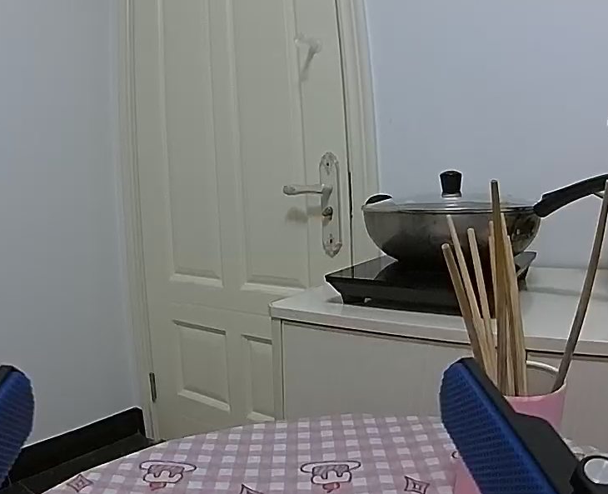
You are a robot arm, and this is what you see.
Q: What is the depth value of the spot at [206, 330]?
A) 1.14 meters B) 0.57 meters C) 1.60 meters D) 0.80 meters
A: C) 1.60 meters
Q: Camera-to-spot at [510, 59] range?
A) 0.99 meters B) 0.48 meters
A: A) 0.99 meters
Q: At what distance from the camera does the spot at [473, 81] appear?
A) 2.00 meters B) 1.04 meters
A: B) 1.04 meters
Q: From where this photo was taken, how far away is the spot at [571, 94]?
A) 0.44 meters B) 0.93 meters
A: B) 0.93 meters
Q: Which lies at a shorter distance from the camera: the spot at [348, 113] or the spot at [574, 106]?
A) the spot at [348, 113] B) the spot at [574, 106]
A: B) the spot at [574, 106]
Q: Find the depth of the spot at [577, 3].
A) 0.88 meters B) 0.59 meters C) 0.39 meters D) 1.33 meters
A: A) 0.88 meters
